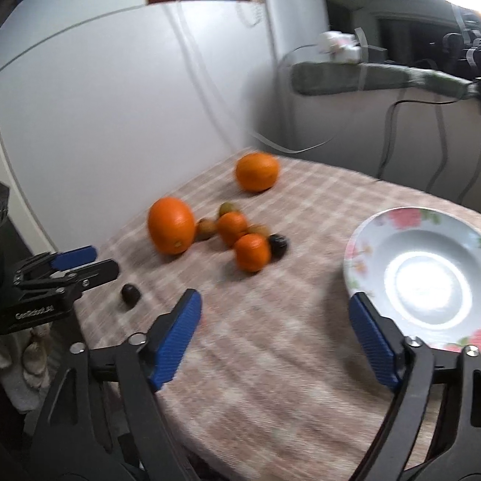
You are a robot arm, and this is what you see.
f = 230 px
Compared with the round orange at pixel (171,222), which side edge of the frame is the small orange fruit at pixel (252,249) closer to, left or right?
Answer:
right
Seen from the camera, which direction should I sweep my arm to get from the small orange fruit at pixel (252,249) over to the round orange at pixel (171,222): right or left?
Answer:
left
